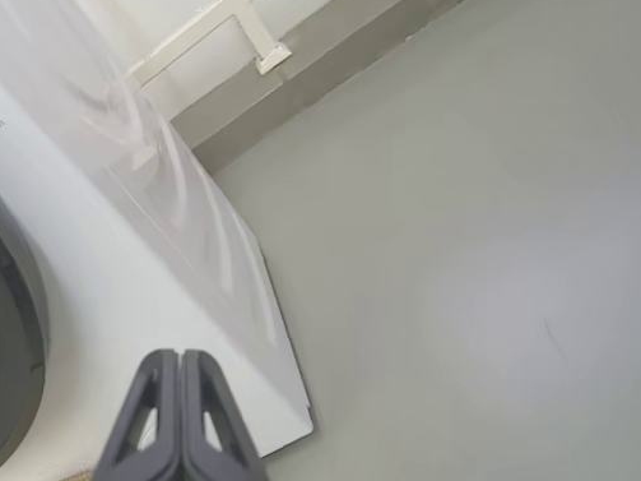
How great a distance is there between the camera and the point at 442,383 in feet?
2.064

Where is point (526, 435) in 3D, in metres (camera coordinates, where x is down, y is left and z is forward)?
(0.157, -0.160, 0.550)

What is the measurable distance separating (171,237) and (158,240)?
0.093 ft

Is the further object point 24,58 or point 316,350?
point 316,350

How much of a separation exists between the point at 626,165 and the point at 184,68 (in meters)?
0.773

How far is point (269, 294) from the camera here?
741 mm

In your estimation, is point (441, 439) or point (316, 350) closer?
point (441, 439)

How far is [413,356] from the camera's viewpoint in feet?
2.200

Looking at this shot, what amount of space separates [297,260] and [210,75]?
0.519 m

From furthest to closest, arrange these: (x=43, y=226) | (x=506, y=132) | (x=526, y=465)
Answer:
(x=506, y=132) > (x=526, y=465) > (x=43, y=226)

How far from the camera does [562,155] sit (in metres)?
0.788

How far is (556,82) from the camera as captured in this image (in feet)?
2.948

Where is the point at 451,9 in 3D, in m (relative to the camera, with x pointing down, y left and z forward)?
(-0.423, -0.231, 1.257)

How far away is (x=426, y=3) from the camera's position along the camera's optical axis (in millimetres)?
1247

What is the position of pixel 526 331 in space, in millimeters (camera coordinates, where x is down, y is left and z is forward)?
(83, -180, 626)

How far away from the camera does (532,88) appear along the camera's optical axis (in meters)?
0.918

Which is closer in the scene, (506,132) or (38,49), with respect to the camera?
(38,49)

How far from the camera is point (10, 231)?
418 millimetres

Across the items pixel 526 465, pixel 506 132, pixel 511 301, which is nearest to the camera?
pixel 526 465

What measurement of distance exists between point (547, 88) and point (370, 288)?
357mm

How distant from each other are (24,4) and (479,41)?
0.779 m

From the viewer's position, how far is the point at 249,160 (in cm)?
124.4

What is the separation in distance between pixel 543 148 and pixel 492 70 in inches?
9.37
